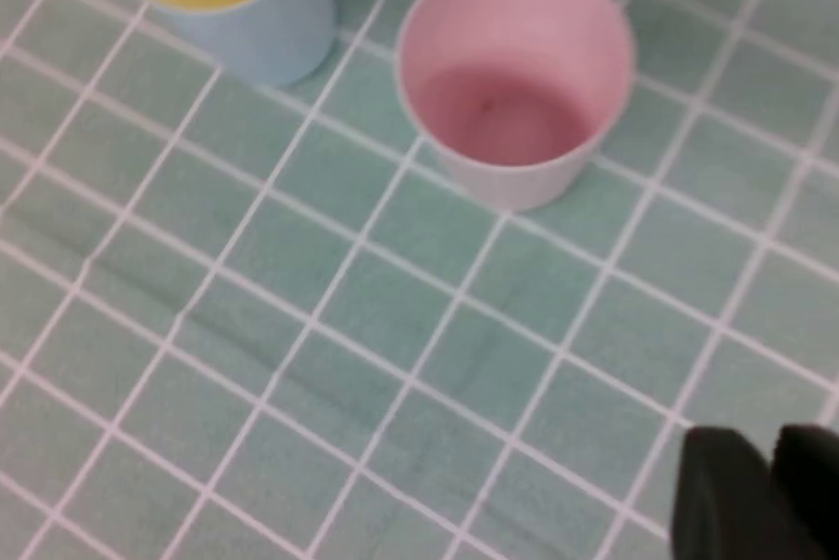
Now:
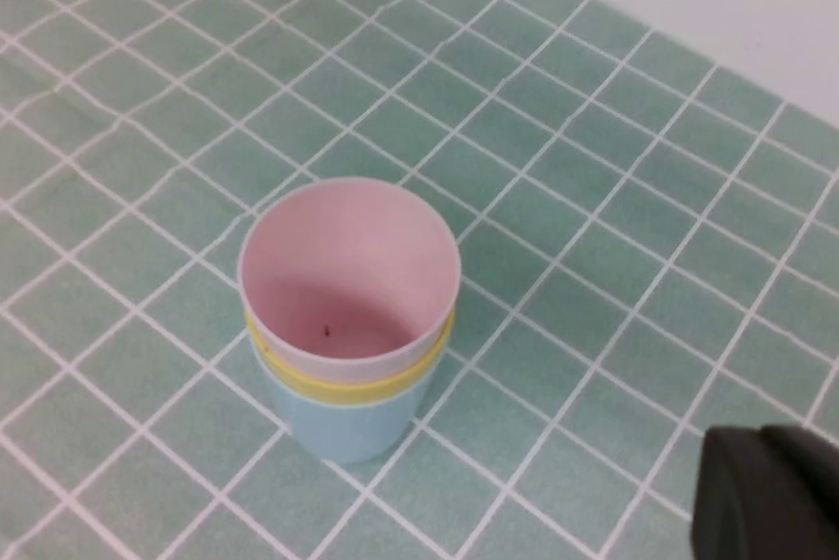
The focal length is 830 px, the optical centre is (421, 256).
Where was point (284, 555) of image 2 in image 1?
[280, 201]
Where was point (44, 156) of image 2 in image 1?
out of view
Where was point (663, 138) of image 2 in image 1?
out of view
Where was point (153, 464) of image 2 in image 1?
[146, 140]
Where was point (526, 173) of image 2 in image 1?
out of view
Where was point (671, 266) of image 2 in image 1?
out of view
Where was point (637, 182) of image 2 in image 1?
out of view
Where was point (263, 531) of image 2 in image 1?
[258, 184]
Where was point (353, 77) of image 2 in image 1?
out of view
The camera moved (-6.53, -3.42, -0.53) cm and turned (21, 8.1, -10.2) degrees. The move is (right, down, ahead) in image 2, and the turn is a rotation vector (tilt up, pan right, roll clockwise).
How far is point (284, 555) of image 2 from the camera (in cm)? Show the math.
Match in image 1: (280, 201)
Lens distortion: small
With the camera's turn undone = (280, 201) rotated by (-21, -8.1, 10.2) degrees = (131, 478)
Shift in x = 131 - 284 = -153 px
Pixels from centre = 131 - 421 = -290 px
Depth = (focal length * move right - pixels from centre * move ahead) / shift = (830 * (-6.53) - (-290) * (-0.53)) / (-153) = (-5419.9 - 153.7) / (-153) = -5573.6 / (-153) = 36.4 cm
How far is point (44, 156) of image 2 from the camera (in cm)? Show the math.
Match in image 1: out of view, so can't triangulate
Estimated depth: about 46.7 cm
